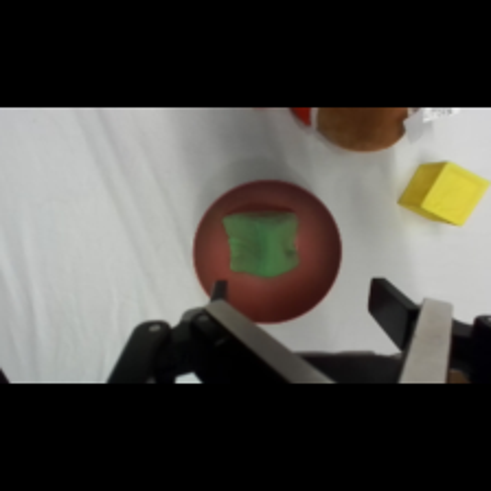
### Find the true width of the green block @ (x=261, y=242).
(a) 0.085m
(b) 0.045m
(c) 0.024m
(a) 0.085m

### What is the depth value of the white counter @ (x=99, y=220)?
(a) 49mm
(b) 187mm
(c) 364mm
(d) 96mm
(c) 364mm

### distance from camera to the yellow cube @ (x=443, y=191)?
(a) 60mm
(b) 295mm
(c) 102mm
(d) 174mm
(b) 295mm

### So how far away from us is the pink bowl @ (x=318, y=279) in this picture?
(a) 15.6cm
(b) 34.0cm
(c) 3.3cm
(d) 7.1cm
(b) 34.0cm

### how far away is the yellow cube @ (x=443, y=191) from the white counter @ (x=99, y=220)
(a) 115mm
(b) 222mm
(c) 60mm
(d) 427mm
(d) 427mm

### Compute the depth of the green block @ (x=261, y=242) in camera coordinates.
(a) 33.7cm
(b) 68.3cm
(a) 33.7cm

